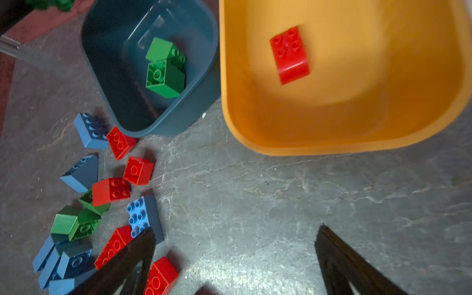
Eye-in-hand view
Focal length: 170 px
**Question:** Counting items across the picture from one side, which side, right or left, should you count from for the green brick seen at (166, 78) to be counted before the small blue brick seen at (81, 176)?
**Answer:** Right.

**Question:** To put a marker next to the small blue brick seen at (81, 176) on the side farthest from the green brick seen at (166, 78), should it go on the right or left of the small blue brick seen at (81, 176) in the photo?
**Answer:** Left.

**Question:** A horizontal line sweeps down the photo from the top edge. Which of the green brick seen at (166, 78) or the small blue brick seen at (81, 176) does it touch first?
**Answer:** The green brick.

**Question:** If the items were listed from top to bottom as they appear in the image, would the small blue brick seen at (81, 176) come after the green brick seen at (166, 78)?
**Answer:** Yes.

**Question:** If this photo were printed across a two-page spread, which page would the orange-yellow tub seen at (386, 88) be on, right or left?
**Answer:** Right.

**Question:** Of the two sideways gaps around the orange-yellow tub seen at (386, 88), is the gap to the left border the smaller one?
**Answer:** No.

